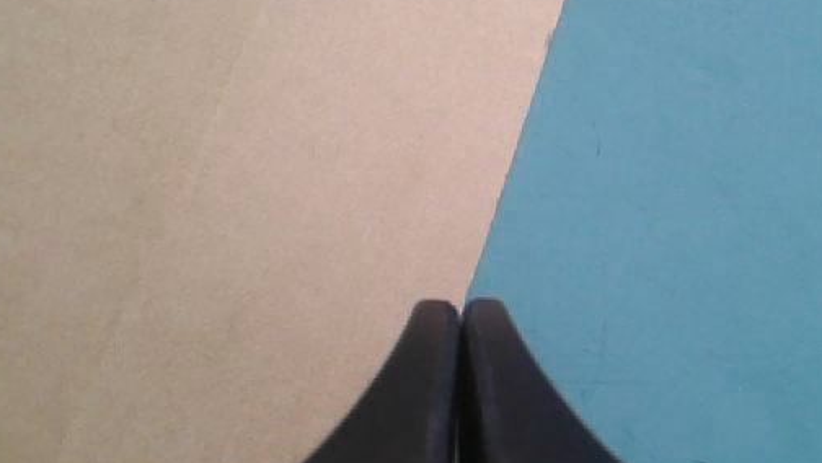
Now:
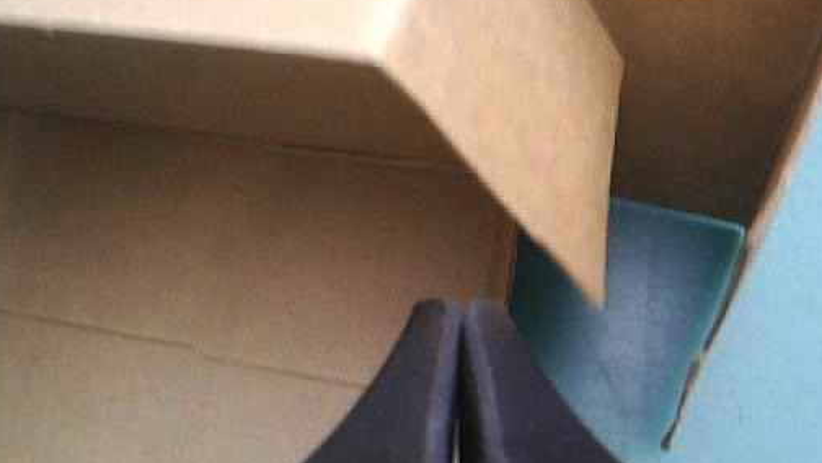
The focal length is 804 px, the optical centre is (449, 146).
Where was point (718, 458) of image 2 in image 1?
[570, 190]
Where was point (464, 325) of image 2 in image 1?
on the gripper
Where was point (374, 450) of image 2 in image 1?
on the gripper
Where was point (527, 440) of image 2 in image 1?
on the gripper
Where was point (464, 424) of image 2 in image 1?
on the gripper
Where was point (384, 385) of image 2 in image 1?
on the gripper
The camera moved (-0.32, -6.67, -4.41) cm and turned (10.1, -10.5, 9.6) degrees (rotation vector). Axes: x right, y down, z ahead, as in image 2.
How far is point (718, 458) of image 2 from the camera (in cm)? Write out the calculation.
In image 1: (570, 190)
Lens distortion: small
Corrected for the turn = (570, 190) rotated by (-10.1, 10.5, -9.6) degrees = (750, 305)
Shift in y = 305 - 458 = -153 px
Pixels from centre = 305 - 146 = 159 px
Depth = (focal length * move down - pixels from centre * move ahead) / shift = (804 * (-6.67) - 159 * (-4.41)) / (-153) = (-5362.68 - (-701.19)) / (-153) = -4661.49 / (-153) = 30.5 cm
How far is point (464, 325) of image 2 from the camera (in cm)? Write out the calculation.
In image 1: it moves with the camera, so can't triangulate
Depth by eye ~ 10.8 cm
